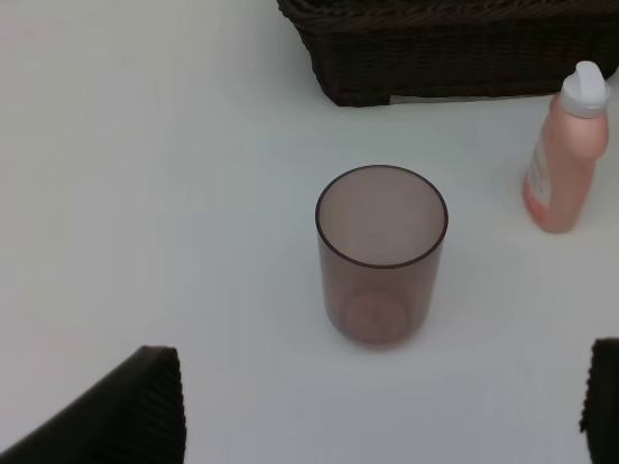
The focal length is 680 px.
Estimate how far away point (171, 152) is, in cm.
51.4
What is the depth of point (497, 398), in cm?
39.4
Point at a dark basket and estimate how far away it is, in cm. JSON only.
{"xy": [402, 10], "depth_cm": 46.8}
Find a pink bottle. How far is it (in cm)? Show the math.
Position in the image: (574, 133)
Edge pixels: (540, 137), (599, 156)
Span in pixels = sqrt((599 - 540)**2 + (156 - 137)**2) = 62 px
Physical span ~ 3.9 cm
Depth = focal length * physical span / span in pixels = 680 * 3.9 / 62 = 42.8 cm
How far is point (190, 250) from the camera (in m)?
0.456
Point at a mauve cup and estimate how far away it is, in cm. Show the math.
Position in the image: (382, 216)
Edge pixels: (381, 166), (381, 344)
Span in pixels = 344 - 166 = 178 px
Physical span ~ 10.5 cm
Depth = focal length * physical span / span in pixels = 680 * 10.5 / 178 = 40.1 cm
